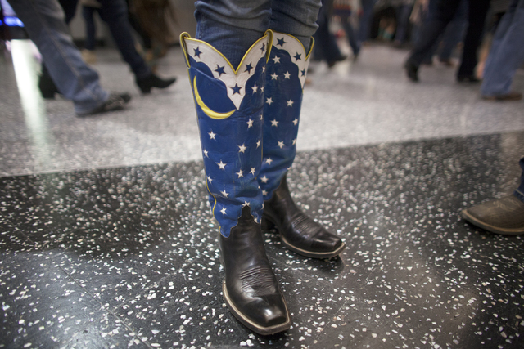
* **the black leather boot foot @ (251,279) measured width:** 8.4 cm
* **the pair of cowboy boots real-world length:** 46.6 cm
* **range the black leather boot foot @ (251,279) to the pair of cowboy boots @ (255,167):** 18.0 cm
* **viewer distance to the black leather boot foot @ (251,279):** 61.0 cm
